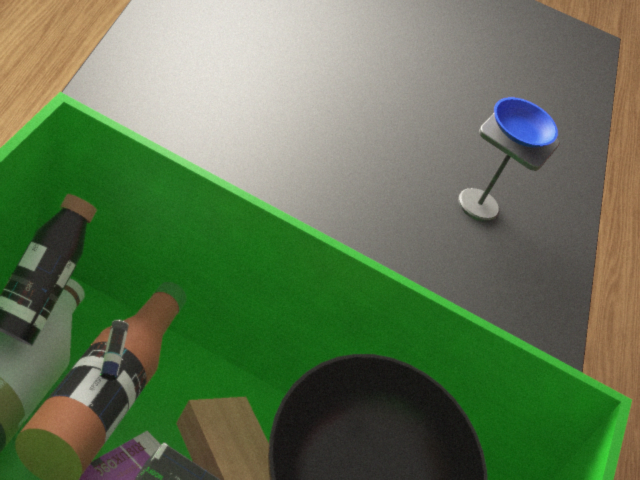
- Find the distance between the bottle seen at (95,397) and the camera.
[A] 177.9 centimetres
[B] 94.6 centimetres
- [B]
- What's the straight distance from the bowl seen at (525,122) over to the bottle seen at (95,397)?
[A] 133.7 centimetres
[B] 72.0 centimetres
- [B]
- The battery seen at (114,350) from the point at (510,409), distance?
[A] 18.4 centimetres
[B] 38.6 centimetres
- [B]
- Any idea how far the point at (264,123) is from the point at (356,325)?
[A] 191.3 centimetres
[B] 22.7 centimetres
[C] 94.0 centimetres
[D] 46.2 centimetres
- [D]
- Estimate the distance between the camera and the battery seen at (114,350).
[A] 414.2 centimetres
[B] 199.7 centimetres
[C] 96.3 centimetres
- [C]
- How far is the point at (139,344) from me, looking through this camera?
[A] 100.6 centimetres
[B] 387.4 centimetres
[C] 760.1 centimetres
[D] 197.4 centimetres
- [A]
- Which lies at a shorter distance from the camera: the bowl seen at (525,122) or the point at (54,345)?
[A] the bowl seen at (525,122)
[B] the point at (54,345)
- [B]
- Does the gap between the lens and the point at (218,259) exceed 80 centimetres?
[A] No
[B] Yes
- [B]
